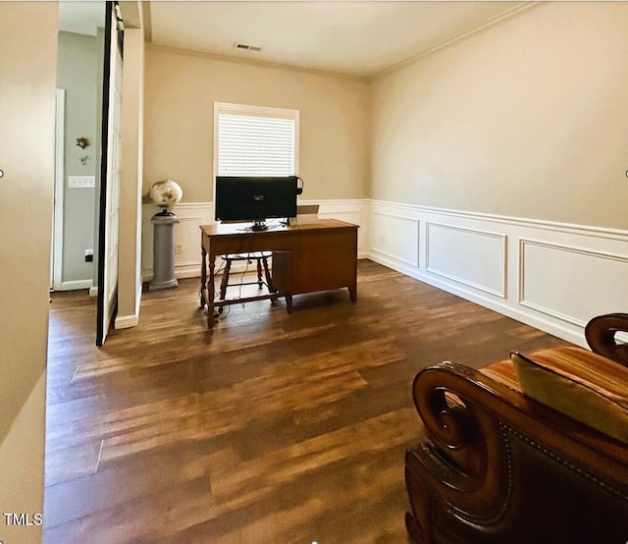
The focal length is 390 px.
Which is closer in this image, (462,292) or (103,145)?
(103,145)

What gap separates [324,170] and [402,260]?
1.66m

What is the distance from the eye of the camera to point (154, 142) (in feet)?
14.7

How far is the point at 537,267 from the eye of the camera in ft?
10.7

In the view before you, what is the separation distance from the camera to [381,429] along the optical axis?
1.91 meters

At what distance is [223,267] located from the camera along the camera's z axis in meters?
4.78

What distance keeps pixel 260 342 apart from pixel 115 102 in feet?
6.92

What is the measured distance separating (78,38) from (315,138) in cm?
282

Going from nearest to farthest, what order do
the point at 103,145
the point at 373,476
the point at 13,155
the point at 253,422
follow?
the point at 13,155
the point at 373,476
the point at 253,422
the point at 103,145

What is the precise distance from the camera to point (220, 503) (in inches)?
57.2

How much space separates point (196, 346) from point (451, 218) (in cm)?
293

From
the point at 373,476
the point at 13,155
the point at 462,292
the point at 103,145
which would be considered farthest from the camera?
the point at 462,292

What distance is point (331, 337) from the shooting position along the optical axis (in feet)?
9.93

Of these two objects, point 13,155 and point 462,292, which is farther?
point 462,292

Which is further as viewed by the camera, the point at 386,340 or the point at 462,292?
the point at 462,292

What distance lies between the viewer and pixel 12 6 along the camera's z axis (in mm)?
671

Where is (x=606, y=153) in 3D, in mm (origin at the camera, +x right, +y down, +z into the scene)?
(2066, -834, 2738)

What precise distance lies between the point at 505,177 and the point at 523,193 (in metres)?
0.25

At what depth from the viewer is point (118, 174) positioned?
10.5 ft

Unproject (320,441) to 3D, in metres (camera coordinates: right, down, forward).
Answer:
(0.03, 0.79, 1.81)

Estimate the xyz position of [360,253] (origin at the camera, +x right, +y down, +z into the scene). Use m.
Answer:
(0.71, -0.28, 5.90)

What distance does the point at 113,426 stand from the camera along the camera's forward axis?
6.24 feet

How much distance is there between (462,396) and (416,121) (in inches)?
169
